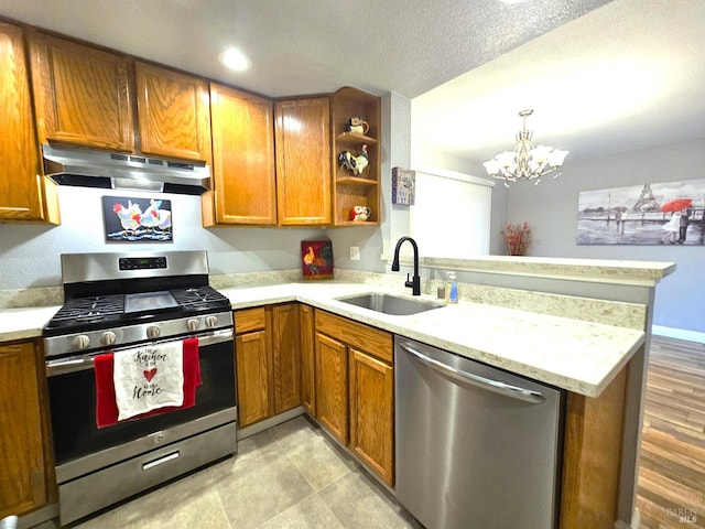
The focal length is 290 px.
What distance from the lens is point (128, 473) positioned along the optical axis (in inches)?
55.8

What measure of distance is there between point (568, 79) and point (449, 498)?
112 inches

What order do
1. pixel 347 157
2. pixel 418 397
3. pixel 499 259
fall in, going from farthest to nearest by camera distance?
1. pixel 347 157
2. pixel 499 259
3. pixel 418 397

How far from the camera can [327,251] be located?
262 cm

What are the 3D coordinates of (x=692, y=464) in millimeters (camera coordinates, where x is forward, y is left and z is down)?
(1625, -1887, 1110)

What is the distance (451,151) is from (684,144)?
2.73m

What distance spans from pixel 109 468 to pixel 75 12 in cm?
208

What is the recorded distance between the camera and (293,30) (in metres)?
1.42

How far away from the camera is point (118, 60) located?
1.58m

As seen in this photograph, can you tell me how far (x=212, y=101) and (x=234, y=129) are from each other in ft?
0.63

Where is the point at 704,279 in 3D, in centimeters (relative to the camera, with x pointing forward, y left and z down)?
(354, -426, 18)

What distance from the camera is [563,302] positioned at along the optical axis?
1.30m

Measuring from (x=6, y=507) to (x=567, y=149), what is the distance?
5783 millimetres

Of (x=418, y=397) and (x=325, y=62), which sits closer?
(x=418, y=397)

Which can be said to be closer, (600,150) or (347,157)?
(347,157)

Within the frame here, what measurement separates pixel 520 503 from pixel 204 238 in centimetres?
225

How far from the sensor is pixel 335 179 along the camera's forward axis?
2.10 metres

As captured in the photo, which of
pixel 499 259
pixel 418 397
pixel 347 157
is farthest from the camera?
pixel 347 157

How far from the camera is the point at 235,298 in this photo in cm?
180

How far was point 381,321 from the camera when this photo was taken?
1.31 meters

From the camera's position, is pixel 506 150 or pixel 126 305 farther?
pixel 506 150

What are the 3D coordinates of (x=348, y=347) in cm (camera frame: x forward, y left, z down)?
(157, 2, 44)

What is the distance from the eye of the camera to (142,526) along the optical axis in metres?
1.30
